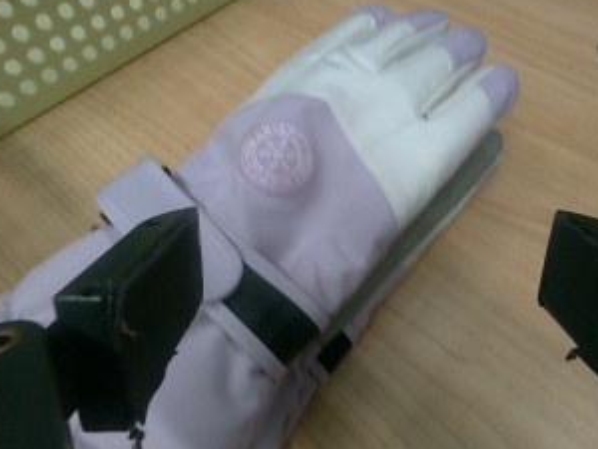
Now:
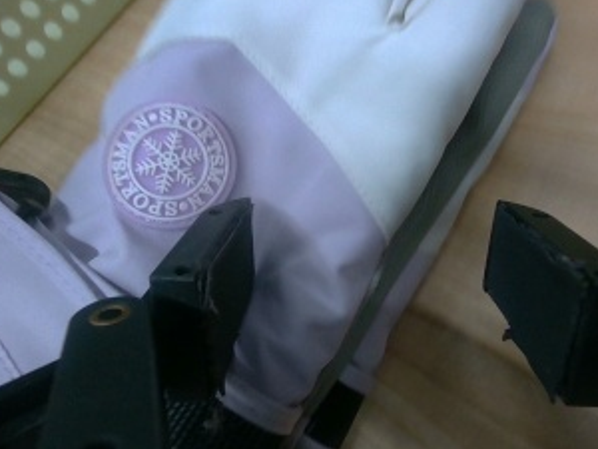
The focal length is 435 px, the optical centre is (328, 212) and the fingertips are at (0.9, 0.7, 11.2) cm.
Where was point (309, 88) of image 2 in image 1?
[365, 139]
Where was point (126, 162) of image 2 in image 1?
[253, 148]
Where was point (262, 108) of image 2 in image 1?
[335, 142]
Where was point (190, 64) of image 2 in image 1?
[301, 108]
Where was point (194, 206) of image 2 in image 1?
[286, 184]
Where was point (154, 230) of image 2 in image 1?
[259, 191]
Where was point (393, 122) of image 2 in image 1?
[412, 169]
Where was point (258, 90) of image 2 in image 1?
[335, 133]
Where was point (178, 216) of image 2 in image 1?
[276, 187]
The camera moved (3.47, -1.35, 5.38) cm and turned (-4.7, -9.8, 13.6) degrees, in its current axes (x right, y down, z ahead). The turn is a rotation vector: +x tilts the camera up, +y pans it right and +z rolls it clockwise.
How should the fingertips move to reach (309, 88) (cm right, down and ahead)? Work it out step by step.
In image 1: (365, 139)
Lens distortion: small
Without the rotation = (365, 139) rotated by (4.7, 9.8, -13.6) degrees = (419, 83)
Disparity in x = 419 − 309 = 110 px
Pixels from centre = 419 − 328 = 91 px
Depth = (focal length × move right − pixels from centre × move ahead) / disparity = (435 × 3.47 − 91 × 5.38) / 110 = (1509.45 − 489.58) / 110 = 1019.87 / 110 = 9.3 cm
Right of the camera = (x − centre x) × depth / focal length = (309 − 328) × 9.3 / 435 = -0.4 cm
Down from the camera = (y − centre y) × depth / focal length = (88 − 212) × 9.3 / 435 = -2.7 cm
From the fingertips = (right, down, depth) − fingertips = (-0.4, -2.7, 9.3) − (0.9, 0.7, 11.2) = (-1.3, -3.4, -1.9) cm
Would the fingertips close on that exact spot? no
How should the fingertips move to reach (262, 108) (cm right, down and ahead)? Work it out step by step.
In image 1: (335, 142)
Lens distortion: small
Without the rotation = (335, 142) rotated by (4.7, 9.8, -13.6) degrees = (389, 95)
Disparity in x = 389 − 262 = 127 px
Pixels from centre = 389 − 328 = 61 px
Depth = (focal length × move right − pixels from centre × move ahead) / disparity = (435 × 3.47 − 61 × 5.38) / 127 = (1509.45 − 328.18) / 127 = 1181.27 / 127 = 9.3 cm
Right of the camera = (x − centre x) × depth / focal length = (262 − 328) × 9.3 / 435 = -1.4 cm
Down from the camera = (y − centre y) × depth / focal length = (108 − 212) × 9.3 / 435 = -2.2 cm
From the fingertips = (right, down, depth) − fingertips = (-1.4, -2.2, 9.3) − (0.9, 0.7, 11.2) = (-2.3, -2.9, -1.9) cm
Would the fingertips close on that exact spot? no
